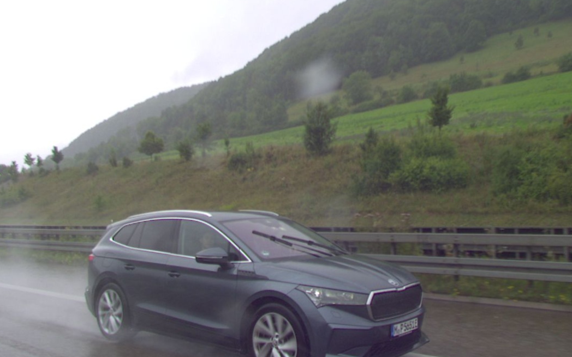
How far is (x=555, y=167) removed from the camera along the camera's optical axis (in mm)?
31845

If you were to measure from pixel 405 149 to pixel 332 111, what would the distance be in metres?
14.9

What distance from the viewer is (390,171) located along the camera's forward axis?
40397 millimetres

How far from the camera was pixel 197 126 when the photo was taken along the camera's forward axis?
7161cm

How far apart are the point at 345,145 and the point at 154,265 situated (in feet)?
160

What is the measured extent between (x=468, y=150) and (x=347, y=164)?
11045mm

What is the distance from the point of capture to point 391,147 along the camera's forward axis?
4069cm

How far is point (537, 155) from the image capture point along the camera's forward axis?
33853 mm

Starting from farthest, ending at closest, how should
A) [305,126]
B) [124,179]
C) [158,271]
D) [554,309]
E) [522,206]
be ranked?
[124,179]
[305,126]
[522,206]
[554,309]
[158,271]

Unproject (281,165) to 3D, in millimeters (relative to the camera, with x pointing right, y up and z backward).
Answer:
(-465, 1297, -56618)

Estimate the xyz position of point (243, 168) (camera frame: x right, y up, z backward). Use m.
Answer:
(-4.69, 1.02, -60.39)

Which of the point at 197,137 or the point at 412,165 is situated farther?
the point at 197,137

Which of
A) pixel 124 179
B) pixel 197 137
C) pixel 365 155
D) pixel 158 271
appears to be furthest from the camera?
pixel 124 179

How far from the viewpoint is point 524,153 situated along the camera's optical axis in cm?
3378

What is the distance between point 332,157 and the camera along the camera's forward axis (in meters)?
52.8

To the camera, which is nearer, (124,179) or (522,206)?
(522,206)

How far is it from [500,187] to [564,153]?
392cm

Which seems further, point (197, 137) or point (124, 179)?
point (124, 179)

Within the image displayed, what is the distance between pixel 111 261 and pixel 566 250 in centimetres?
812

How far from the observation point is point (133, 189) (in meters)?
70.5

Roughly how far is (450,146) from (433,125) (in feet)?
19.2

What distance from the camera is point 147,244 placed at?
6844mm

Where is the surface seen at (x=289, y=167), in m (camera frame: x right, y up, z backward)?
(0.35, 1.10, -54.33)
